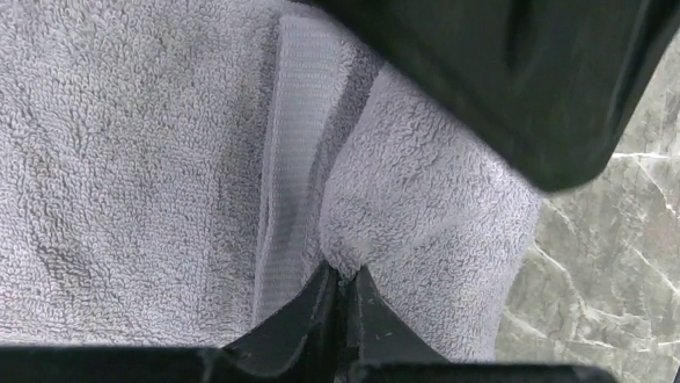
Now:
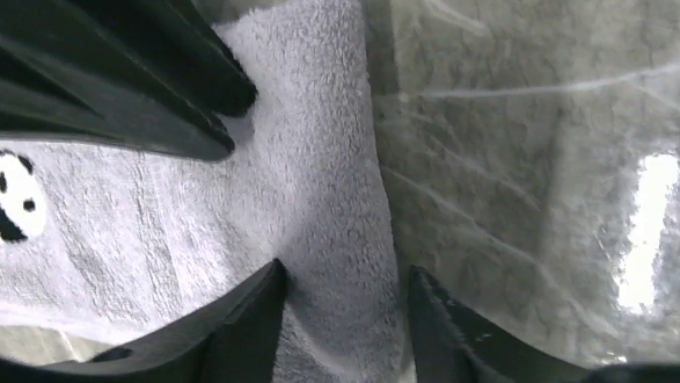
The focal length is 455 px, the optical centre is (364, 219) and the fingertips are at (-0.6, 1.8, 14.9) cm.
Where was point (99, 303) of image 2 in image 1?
[73, 323]
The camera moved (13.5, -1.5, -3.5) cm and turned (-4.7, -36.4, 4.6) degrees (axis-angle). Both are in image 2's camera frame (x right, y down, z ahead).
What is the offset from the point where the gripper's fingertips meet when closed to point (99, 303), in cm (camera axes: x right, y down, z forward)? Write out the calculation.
In image 1: (73, 323)
Lens distortion: small
Corrected for the turn = (73, 323) rotated by (4.7, 36.4, -4.6) degrees = (402, 279)
Parallax in x = 402 - 99 = 303 px
Pixels from centre = 402 - 364 = 38 px
Depth = (focal length · move right - pixels from centre · move ahead) / parallax = (455 · 13.5 - 38 · (-3.5)) / 303 = (6142.5 - (-133)) / 303 = 6275.5 / 303 = 20.7 cm
Right of the camera = (x - centre x) · depth / focal length = (99 - 364) · 20.7 / 455 = -12.1 cm
Down from the camera = (y - centre y) · depth / focal length = (303 - 219) · 20.7 / 455 = 3.8 cm
From the fingertips = (right, down, depth) - fingertips = (-12.1, 3.8, 20.7) - (-0.6, 1.8, 14.9) = (-11.5, 2.0, 5.8) cm
Is that point where the fingertips would close? no
